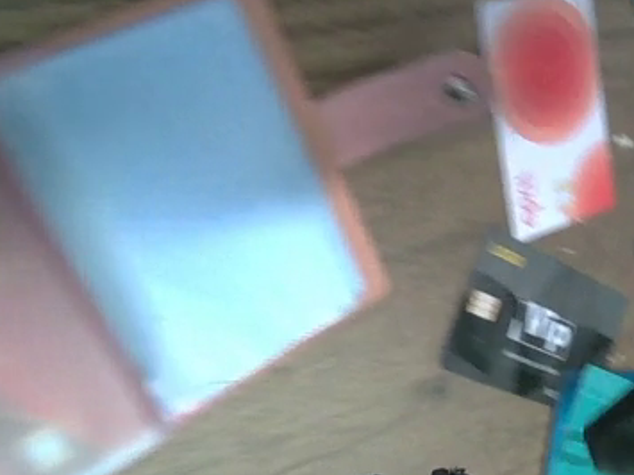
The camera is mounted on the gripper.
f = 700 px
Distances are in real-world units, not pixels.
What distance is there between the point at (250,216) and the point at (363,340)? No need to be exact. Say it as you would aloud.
fifty-nine millimetres
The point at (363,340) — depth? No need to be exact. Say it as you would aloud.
two hundred twenty-seven millimetres
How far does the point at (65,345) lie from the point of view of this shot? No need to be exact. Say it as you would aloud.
one hundred seventy-seven millimetres
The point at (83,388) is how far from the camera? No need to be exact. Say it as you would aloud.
one hundred eighty millimetres
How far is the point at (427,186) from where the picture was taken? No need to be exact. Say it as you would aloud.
two hundred thirty-three millimetres
